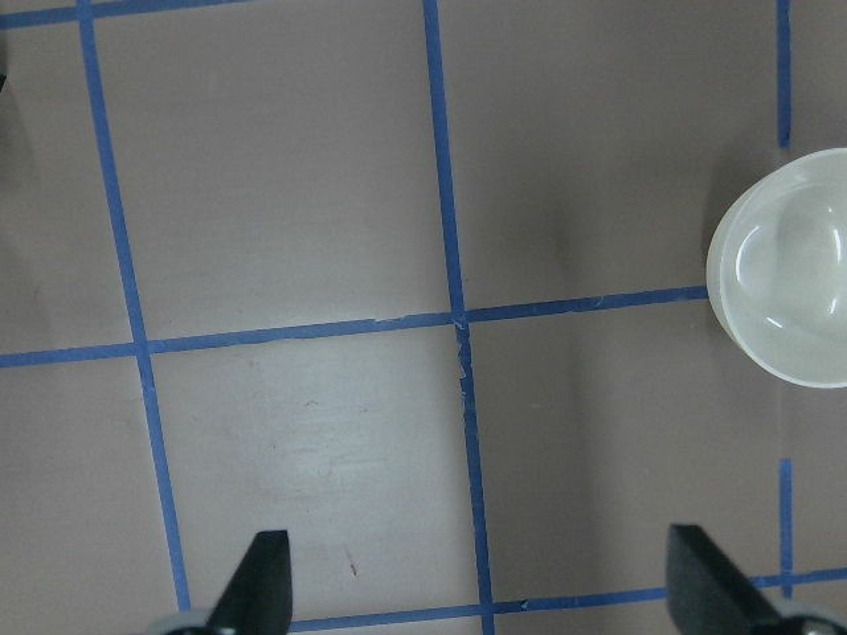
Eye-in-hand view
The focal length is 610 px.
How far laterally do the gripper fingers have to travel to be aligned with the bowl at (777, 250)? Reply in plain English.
The left/right gap between the gripper fingers and the bowl measures 24.1 centimetres right.
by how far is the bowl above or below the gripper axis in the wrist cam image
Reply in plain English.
Looking through the wrist camera, the vertical separation between the gripper's forward line and the bowl is 7.7 centimetres up.
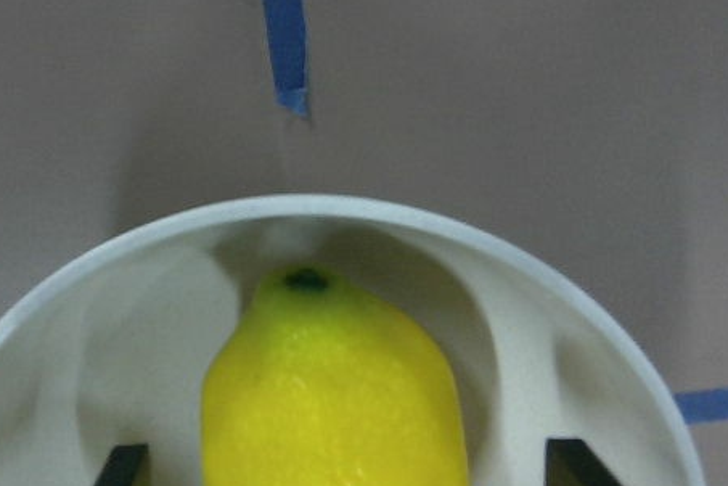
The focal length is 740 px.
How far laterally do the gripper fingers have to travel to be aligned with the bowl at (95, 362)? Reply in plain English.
The left/right gap between the gripper fingers and the bowl measures 6.2 centimetres left.
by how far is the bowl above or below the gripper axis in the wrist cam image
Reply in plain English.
Looking through the wrist camera, the vertical separation between the gripper's forward line and the bowl is 1.4 centimetres up.
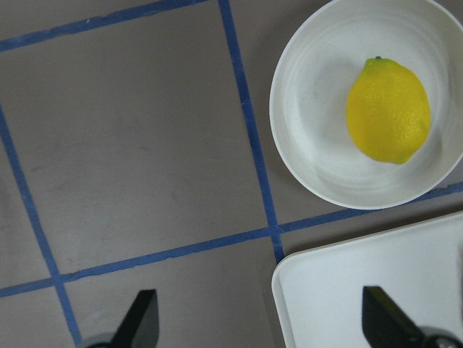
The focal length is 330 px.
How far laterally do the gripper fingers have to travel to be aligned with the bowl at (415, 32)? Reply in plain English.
The left/right gap between the gripper fingers and the bowl measures 15.8 centimetres right.
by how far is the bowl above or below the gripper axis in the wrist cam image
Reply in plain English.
Looking through the wrist camera, the vertical separation between the gripper's forward line and the bowl is 17.5 centimetres up.
